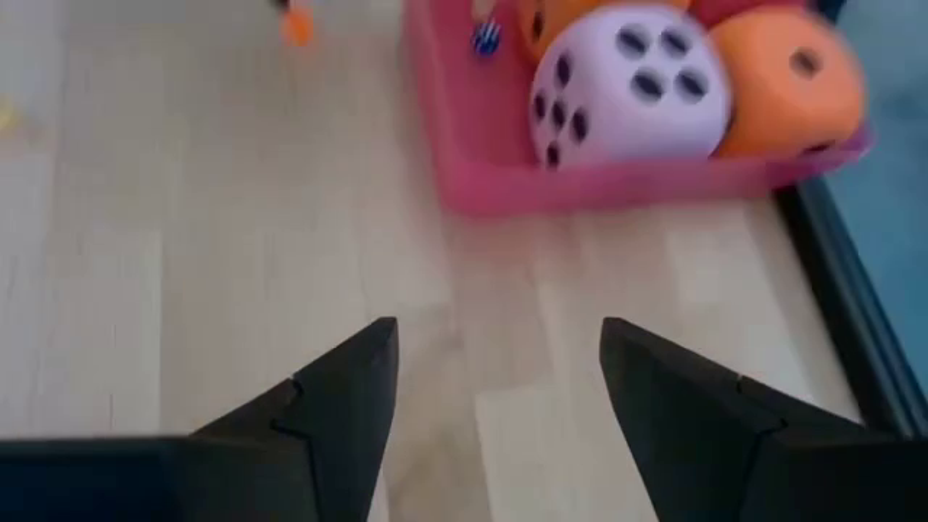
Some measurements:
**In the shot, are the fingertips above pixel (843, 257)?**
No

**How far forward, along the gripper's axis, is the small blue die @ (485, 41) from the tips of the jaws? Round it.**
~24 centimetres

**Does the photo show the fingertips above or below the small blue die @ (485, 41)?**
Below

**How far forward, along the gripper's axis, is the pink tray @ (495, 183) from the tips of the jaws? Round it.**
~13 centimetres

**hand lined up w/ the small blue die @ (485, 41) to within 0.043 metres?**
No

